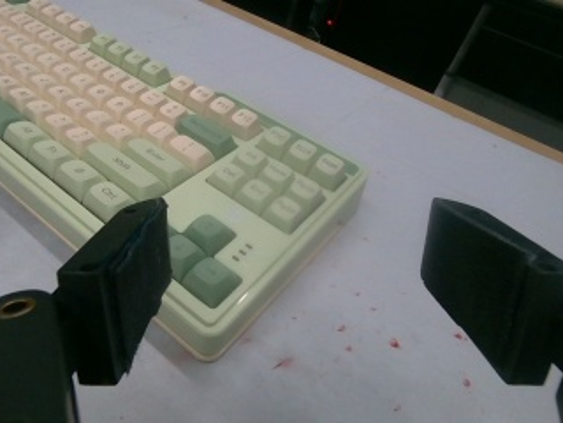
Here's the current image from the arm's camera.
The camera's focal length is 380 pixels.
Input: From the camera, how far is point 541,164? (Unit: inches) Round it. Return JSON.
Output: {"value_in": 15}
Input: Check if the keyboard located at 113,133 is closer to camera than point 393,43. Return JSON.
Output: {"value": true}
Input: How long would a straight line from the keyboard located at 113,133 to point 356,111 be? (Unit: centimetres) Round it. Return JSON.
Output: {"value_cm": 25}
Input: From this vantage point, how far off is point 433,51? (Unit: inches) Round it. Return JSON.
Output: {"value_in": 62}
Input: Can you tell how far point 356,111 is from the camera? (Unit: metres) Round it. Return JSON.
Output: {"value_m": 0.38}
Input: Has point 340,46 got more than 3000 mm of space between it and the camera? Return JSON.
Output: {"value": false}
